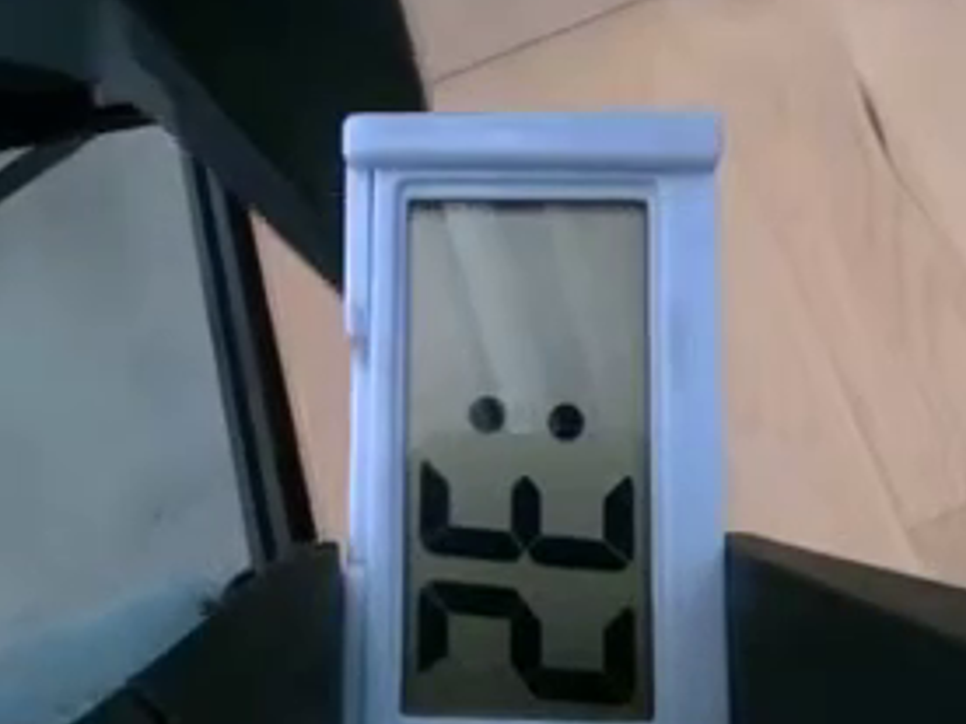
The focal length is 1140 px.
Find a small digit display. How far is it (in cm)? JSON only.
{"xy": [530, 271], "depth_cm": 10.4}
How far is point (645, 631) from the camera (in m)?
0.098
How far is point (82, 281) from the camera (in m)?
1.860
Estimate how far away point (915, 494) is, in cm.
32.2
